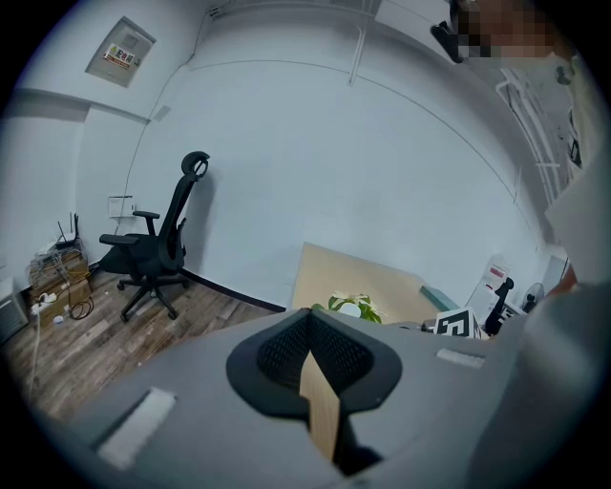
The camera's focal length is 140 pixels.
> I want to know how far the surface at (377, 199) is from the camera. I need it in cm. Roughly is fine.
91 cm
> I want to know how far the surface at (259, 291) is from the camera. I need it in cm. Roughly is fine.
115 cm
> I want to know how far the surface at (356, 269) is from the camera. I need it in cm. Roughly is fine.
75 cm
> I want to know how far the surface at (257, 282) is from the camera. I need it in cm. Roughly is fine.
113 cm
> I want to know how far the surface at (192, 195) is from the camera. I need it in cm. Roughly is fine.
95 cm
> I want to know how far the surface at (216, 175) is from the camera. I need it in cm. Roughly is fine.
91 cm
